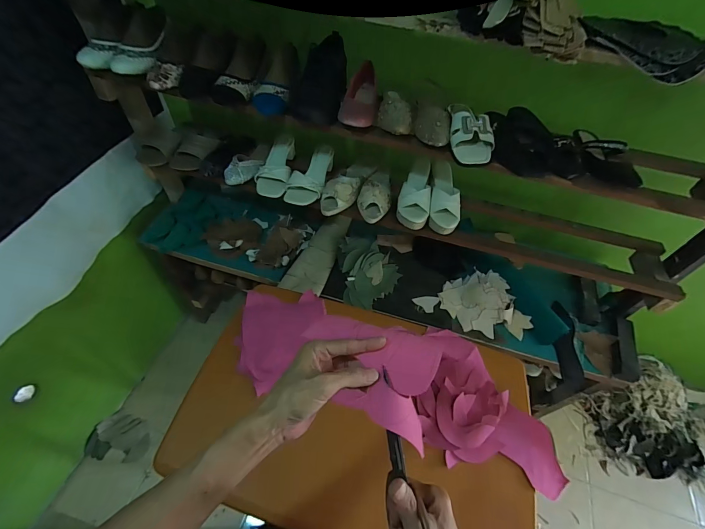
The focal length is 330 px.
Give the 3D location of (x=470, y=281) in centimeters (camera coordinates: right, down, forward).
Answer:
(36.4, 5.2, 102.4)

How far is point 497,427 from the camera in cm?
72.2

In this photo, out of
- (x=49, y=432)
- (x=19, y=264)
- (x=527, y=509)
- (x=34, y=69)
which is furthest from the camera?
(x=49, y=432)

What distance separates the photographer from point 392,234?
1174mm

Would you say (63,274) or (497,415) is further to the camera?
(63,274)

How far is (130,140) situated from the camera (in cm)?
100.0

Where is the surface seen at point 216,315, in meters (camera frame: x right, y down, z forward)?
(-0.629, 0.237, 1.537)

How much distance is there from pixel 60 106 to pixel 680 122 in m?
1.489

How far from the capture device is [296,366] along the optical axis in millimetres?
366

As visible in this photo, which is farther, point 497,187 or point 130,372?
point 130,372

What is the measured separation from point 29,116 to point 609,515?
6.929ft

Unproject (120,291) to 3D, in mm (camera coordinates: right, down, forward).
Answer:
(-795, 93, 1139)

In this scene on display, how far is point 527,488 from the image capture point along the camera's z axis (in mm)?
655

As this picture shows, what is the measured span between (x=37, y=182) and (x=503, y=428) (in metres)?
1.202

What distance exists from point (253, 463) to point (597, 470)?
154.2cm

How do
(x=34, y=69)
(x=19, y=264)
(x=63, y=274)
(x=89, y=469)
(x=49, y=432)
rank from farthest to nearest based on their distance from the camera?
(x=89, y=469) > (x=49, y=432) > (x=63, y=274) > (x=19, y=264) > (x=34, y=69)

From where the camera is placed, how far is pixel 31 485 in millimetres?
1074

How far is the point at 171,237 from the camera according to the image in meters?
1.072

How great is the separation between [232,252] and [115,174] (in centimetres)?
39.9

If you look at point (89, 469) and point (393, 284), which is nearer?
point (393, 284)

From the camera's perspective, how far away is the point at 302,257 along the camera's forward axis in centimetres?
101.9

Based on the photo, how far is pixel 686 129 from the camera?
798mm

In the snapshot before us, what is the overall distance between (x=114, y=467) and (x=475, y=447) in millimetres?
1347
